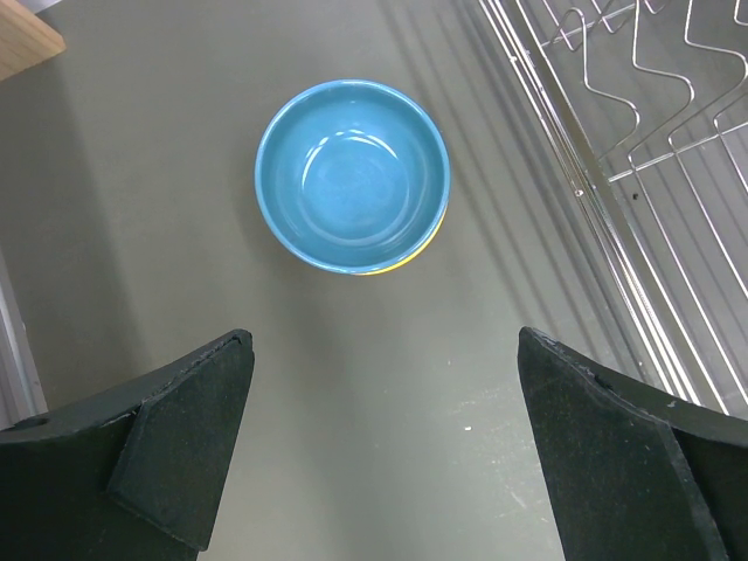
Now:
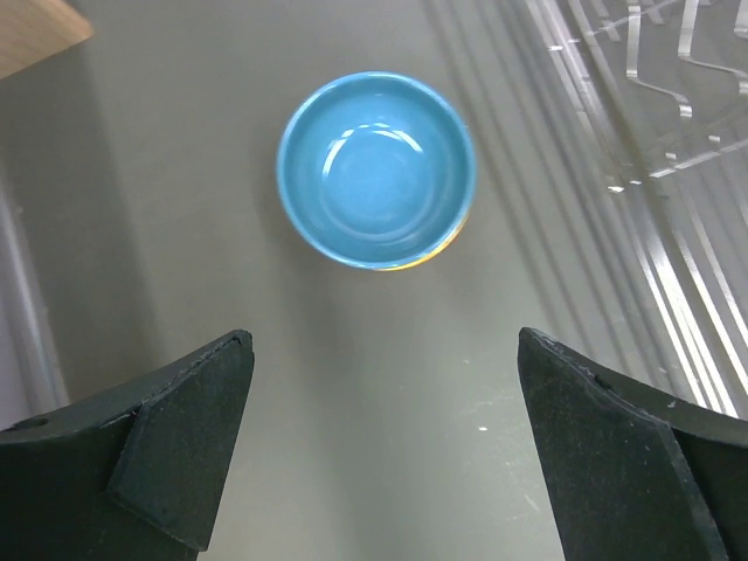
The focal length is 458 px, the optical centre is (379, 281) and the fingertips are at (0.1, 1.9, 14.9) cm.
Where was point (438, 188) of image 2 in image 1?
[415, 191]
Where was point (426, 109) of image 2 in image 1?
[399, 114]
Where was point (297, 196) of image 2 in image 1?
[276, 204]
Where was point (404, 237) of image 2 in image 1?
[384, 241]
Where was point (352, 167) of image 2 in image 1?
[329, 174]
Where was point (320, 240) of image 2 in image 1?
[301, 247]
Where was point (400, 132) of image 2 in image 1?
[375, 138]
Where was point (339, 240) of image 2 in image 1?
[320, 246]
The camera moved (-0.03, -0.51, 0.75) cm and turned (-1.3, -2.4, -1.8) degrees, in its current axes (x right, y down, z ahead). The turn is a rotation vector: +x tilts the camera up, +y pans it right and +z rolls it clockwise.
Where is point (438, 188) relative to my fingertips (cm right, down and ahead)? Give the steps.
Same point in image 1: (415, 191)
Lens distortion: small
Corrected for the turn = (415, 191) rotated by (1.3, 2.4, 1.8) degrees = (438, 181)
Disparity in y = 181 − 188 = -7 px, too small to triangulate
Depth by eye ≈ 29.5 cm
Right of the camera = (x − centre x) × depth ÷ focal length = (438 − 379) × 29.5 ÷ 458 = 3.8 cm
Down from the camera = (y − centre y) × depth ÷ focal length = (188 − 281) × 29.5 ÷ 458 = -6.0 cm
Offset = (right, down, depth) − fingertips = (3.8, -6.0, 29.5) − (0.1, 1.9, 14.9) = (3.7, -7.9, 14.6) cm
Is that point where the fingertips would close? no
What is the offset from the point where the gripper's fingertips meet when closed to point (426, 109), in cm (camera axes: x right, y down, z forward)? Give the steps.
Same point in image 1: (399, 114)
Lens distortion: small
Corrected for the turn = (399, 114) rotated by (1.3, 2.4, 1.8) degrees = (424, 103)
Disparity in y = 103 − 109 = -6 px, too small to triangulate
Depth by eye ≈ 28.0 cm
Right of the camera = (x − centre x) × depth ÷ focal length = (426 − 379) × 28.0 ÷ 458 = 2.9 cm
Down from the camera = (y − centre y) × depth ÷ focal length = (109 − 281) × 28.0 ÷ 458 = -10.5 cm
Offset = (right, down, depth) − fingertips = (2.9, -10.5, 28.0) − (0.1, 1.9, 14.9) = (2.8, -12.4, 13.1) cm
Is that point where the fingertips would close? no
